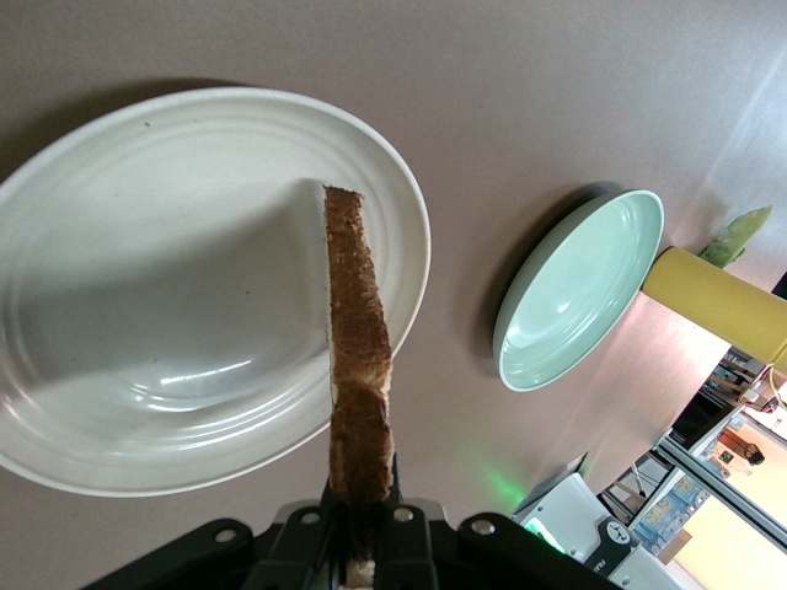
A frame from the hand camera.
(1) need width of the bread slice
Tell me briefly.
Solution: Edge to edge, the bread slice spans 18 mm.
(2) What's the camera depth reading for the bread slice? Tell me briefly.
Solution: The bread slice has a depth from the camera of 130 mm.
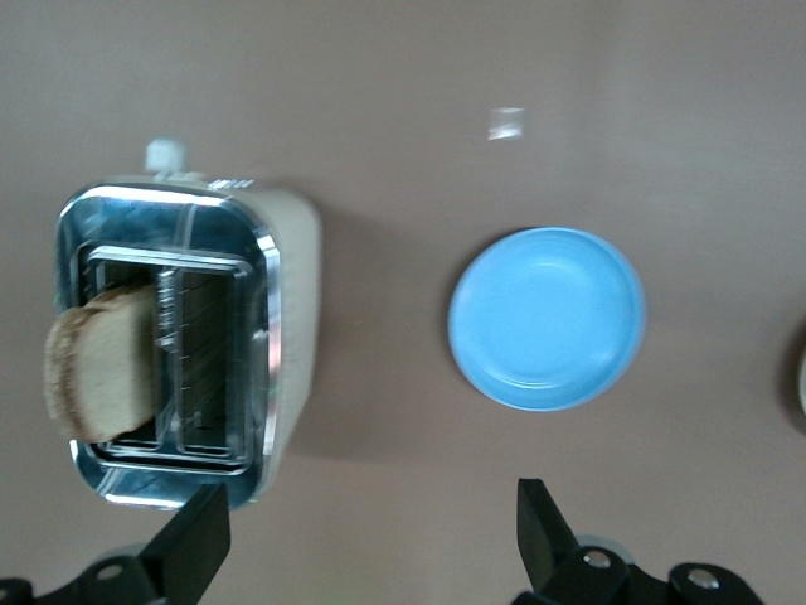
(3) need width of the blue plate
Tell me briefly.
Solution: Edge to edge, the blue plate spans 205 mm.
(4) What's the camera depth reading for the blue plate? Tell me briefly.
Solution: The blue plate has a depth from the camera of 522 mm.
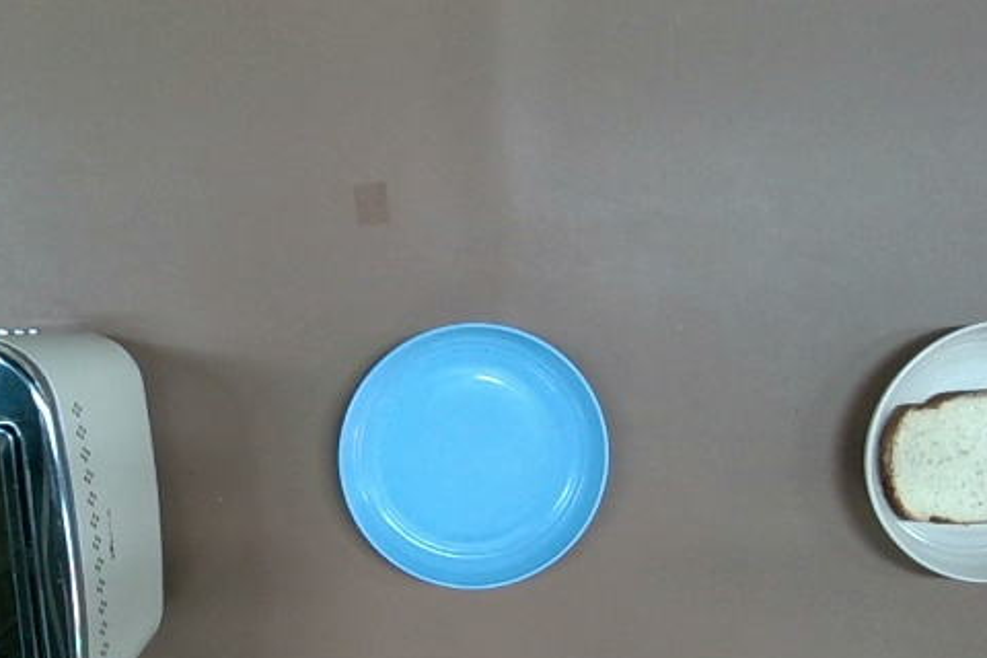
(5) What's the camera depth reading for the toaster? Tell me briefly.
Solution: The toaster has a depth from the camera of 426 mm.
